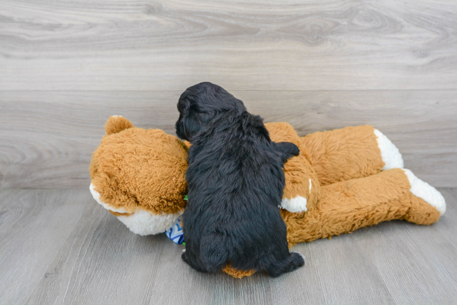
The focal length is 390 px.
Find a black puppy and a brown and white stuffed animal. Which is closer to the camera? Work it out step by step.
Black puppy: at (232, 186), depth ~ 55.7 cm
Brown and white stuffed animal: at (310, 189), depth ~ 65.4 cm
Depths: 55.7 < 65.4
Closer to the camera: black puppy
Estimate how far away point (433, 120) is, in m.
0.805
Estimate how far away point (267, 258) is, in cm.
57.4
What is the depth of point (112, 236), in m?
0.716
